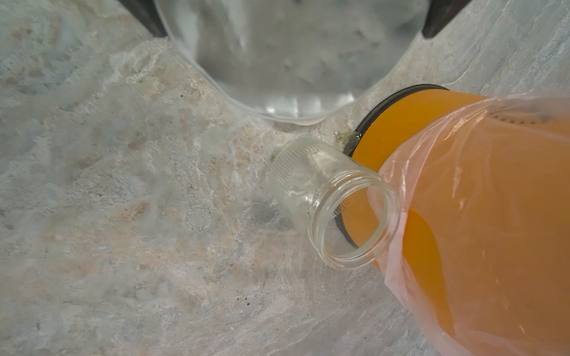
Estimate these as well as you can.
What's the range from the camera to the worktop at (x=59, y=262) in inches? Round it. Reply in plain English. From the viewpoint of this photo, the worktop at (x=59, y=262) is 11 in away.
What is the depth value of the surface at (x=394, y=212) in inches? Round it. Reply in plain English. In this image, the depth of the surface at (x=394, y=212) is roughly 9 in.
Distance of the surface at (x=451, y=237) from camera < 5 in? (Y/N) N
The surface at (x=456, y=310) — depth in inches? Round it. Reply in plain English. The camera sees the surface at (x=456, y=310) at a depth of 8 in.
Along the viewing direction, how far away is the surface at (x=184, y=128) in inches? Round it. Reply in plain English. The surface at (x=184, y=128) has a depth from the camera of 11 in.
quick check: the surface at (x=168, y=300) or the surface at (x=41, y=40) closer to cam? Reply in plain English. In the comparison between the surface at (x=168, y=300) and the surface at (x=41, y=40), the closer to the camera is the surface at (x=41, y=40).
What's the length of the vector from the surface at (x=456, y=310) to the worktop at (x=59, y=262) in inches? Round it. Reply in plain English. The 3D distance between the surface at (x=456, y=310) and the worktop at (x=59, y=262) comes to 14 in.
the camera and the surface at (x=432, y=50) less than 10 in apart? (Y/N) N
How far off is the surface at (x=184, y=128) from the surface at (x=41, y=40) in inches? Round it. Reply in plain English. distance from the surface at (x=41, y=40) to the surface at (x=184, y=128) is roughly 4 in
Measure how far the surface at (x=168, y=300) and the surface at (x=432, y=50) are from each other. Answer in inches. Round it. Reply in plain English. From the surface at (x=168, y=300) to the surface at (x=432, y=50) it is 16 in.
